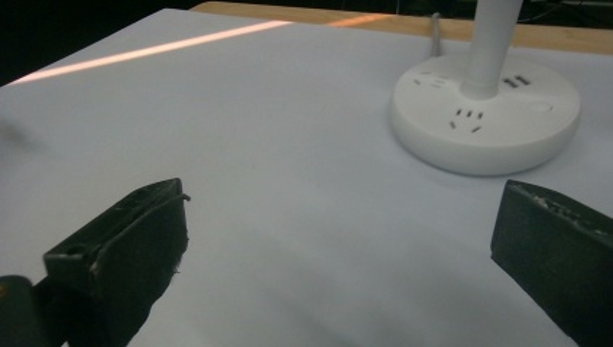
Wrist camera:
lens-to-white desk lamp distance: 8.0 inches.
